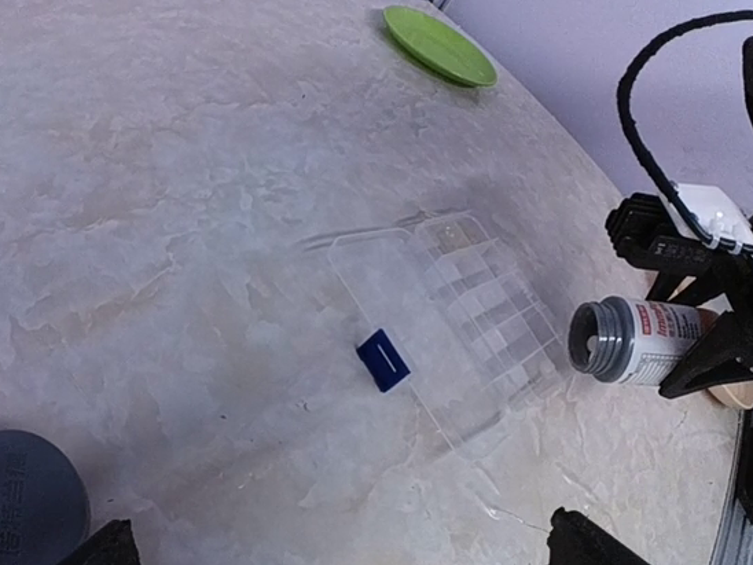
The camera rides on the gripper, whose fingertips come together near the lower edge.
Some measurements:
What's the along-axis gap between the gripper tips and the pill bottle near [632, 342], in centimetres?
13.8

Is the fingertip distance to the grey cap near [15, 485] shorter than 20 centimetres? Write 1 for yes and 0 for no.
1

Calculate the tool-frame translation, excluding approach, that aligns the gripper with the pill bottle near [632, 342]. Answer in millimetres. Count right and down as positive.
+161, +32

